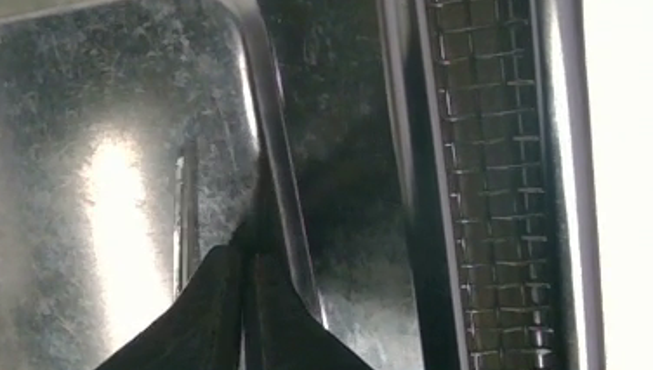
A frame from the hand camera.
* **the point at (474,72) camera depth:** 0.131m
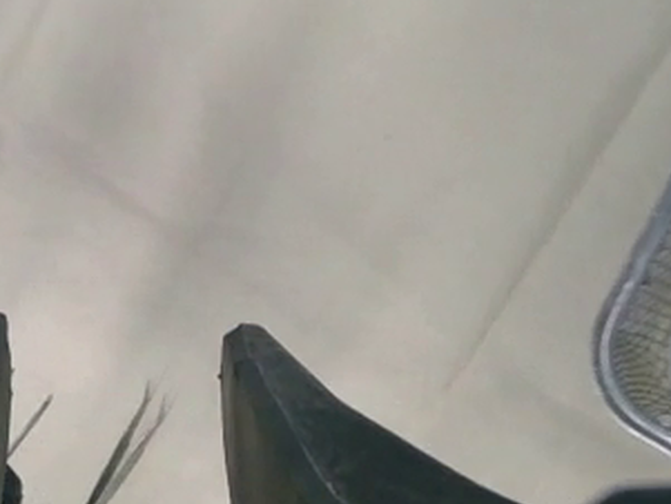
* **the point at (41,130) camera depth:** 0.500m
